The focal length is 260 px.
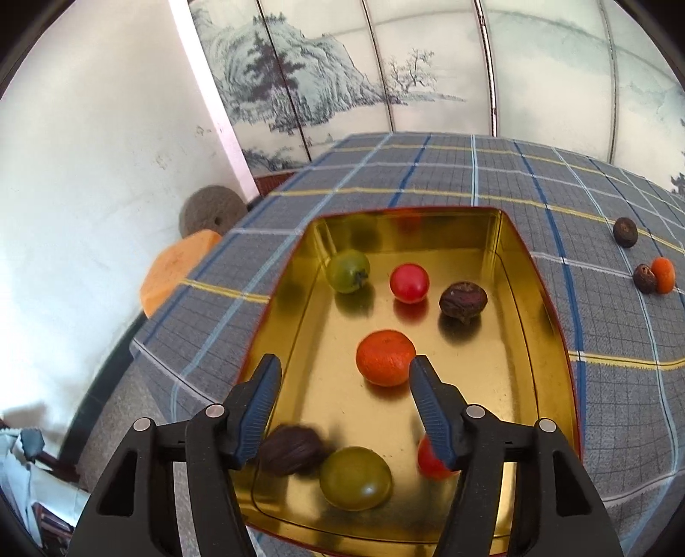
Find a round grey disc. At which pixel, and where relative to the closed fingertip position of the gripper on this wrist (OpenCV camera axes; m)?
[210, 210], offset (-0.773, -0.499, 1.213)

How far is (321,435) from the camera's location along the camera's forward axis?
0.487ft

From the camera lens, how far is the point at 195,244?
749 mm

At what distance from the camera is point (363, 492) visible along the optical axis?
0.096 metres

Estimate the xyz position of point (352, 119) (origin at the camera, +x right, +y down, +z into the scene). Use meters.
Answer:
(0.043, -0.804, 1.055)

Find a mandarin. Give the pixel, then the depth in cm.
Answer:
(385, 358), 14.5 cm

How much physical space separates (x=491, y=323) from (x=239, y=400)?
0.569 feet

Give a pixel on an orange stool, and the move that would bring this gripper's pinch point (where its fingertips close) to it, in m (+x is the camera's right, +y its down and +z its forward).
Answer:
[180, 270], offset (-0.474, -0.093, 0.530)

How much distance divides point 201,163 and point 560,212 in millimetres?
1688

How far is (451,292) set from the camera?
0.171 m

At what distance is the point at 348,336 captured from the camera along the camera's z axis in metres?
0.196

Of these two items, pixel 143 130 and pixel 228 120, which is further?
pixel 228 120

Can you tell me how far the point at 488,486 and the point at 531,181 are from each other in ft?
1.392

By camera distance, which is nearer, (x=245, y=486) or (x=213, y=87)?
(x=245, y=486)

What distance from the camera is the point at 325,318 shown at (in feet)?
0.698

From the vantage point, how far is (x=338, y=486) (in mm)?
98

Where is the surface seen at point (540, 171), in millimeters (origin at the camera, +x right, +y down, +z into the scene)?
(337, -203, 321)

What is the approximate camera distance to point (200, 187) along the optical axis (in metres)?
1.329

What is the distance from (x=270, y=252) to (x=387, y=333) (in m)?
0.196

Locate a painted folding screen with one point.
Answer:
[385,64]

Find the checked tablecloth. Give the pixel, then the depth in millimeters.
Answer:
(428, 172), 367 millimeters

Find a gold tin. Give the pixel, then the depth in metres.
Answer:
(535,300), 0.136 metres

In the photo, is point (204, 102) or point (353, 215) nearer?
point (353, 215)
